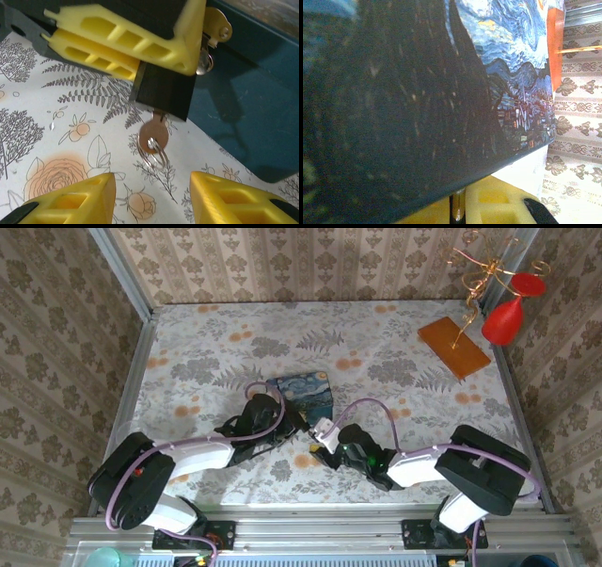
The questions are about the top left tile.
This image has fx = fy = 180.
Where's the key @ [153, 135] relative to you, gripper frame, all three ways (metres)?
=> right 0.000 m, up 0.026 m, forward 0.003 m
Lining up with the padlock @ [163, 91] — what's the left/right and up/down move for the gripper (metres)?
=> right 0.005 m, up 0.046 m
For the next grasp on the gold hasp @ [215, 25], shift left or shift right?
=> right
